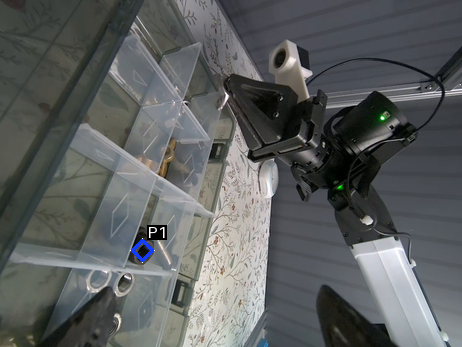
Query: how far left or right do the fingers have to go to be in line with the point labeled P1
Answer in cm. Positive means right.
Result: -7.3
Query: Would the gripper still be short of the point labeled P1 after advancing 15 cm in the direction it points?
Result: nope
